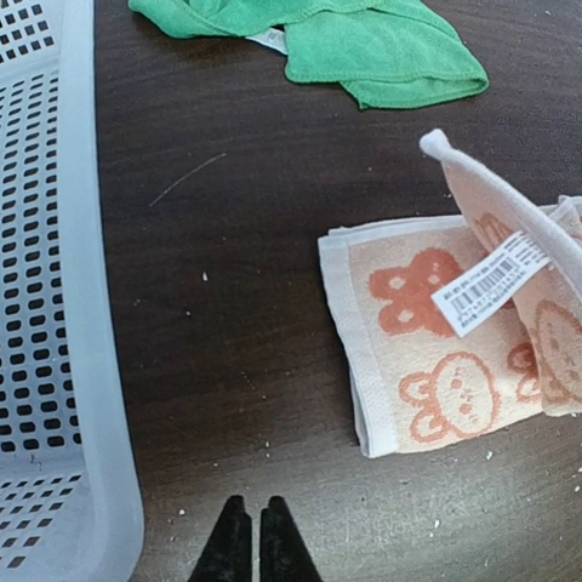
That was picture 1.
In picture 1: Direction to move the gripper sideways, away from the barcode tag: left.
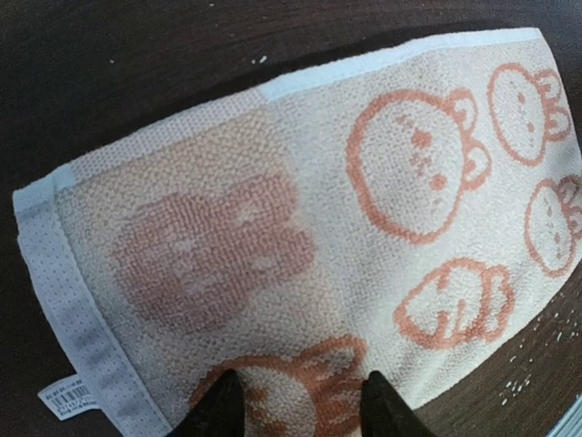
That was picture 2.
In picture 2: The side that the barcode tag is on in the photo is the left.
